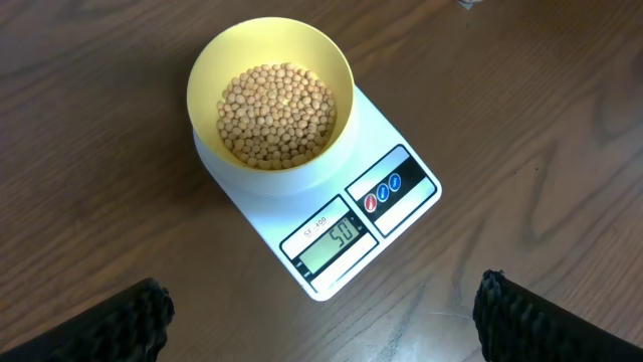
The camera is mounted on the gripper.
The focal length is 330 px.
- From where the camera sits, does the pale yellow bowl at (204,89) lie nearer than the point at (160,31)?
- Yes
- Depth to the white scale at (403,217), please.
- Roughly 288 mm
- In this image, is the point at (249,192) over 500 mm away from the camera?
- No
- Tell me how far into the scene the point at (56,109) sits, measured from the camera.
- Roughly 306 mm
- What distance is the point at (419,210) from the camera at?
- Roughly 290 mm
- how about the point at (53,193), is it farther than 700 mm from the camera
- No
